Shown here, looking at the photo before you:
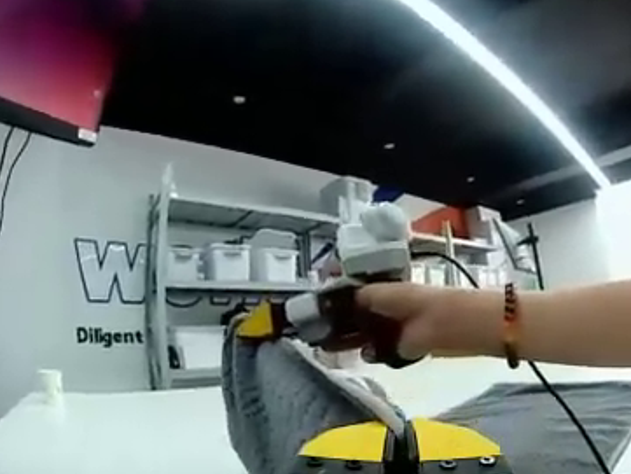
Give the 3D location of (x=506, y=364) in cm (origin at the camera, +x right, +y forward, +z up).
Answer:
(56.9, 97.1, -39.2)

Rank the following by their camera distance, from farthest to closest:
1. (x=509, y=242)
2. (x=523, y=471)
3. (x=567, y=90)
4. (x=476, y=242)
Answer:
(x=476, y=242)
(x=567, y=90)
(x=509, y=242)
(x=523, y=471)

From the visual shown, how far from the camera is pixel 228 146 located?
3.386 m

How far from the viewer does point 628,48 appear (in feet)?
6.592

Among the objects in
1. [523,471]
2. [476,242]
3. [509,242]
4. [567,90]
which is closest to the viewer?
[523,471]

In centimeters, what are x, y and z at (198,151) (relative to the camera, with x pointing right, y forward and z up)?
(-106.7, 314.2, 75.7)

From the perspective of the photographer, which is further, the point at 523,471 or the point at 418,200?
the point at 418,200

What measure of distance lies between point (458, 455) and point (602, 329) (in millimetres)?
221

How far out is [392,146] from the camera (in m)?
3.661

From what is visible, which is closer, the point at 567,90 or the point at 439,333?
the point at 439,333

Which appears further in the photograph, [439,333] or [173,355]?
[173,355]

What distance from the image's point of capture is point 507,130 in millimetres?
3417

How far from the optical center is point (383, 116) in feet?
10.612

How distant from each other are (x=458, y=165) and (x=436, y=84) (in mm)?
1472

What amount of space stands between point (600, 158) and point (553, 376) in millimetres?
4566

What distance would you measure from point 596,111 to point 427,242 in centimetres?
243.0

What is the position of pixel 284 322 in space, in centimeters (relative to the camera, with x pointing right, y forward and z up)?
(-3.2, 35.0, -8.1)

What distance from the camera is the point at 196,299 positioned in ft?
9.164

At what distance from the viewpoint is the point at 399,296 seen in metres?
0.317

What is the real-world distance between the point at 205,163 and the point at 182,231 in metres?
0.711

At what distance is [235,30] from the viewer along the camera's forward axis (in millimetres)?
2235

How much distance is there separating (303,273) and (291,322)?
306.6cm

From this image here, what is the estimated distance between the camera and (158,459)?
0.419m
